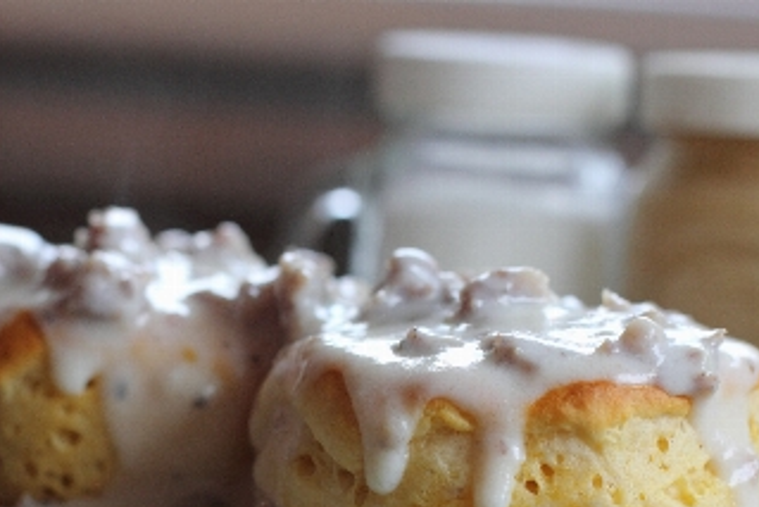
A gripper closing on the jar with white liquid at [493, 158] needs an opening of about 0.067 metres.
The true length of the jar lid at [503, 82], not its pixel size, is 0.055 metres.
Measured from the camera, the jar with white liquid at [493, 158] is 0.511 metres away.
